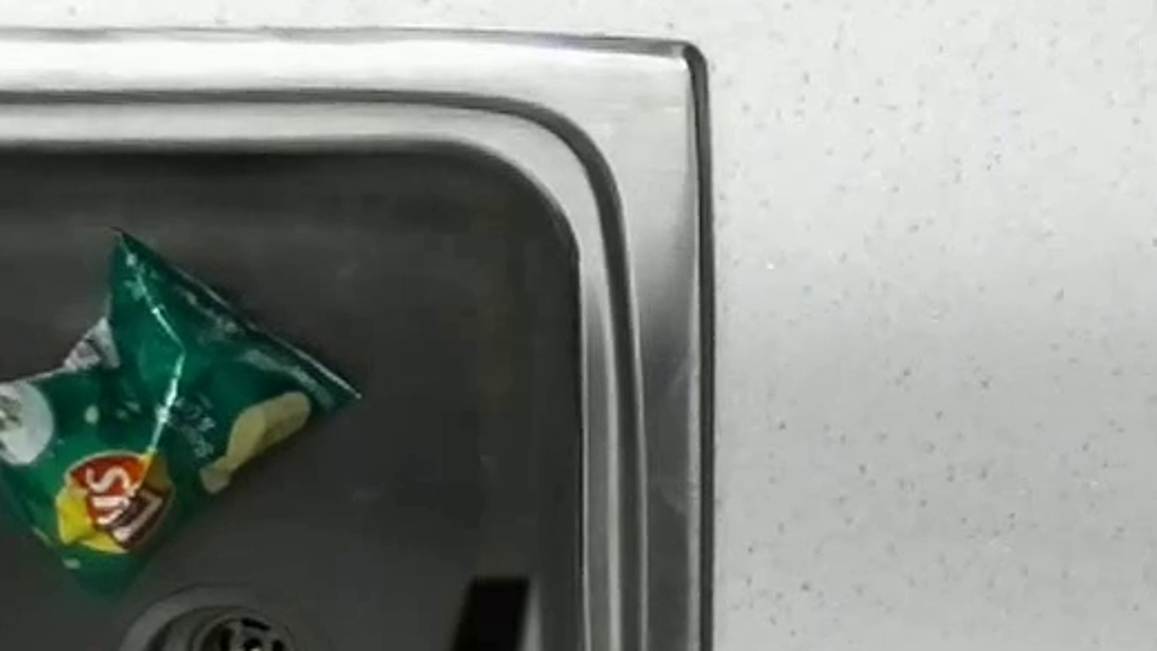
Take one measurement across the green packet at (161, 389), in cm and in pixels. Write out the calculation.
Physical span ≈ 12.5 cm
Edge pixels: (26, 523), (241, 311)
Span in the image = sqrt((241 - 26)^2 + (523 - 311)^2) = 302 px
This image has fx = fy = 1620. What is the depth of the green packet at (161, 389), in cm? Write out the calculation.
Distance = focal length * physical span / span in the image = 1620 * 12.5 / 302 = 67.1 cm
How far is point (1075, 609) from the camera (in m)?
0.656
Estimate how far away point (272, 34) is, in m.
0.568
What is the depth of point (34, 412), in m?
0.667
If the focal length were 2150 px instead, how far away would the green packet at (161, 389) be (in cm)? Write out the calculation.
Distance = focal length * physical span / span in the image = 2150 * 12.5 / 302 = 89.0 cm
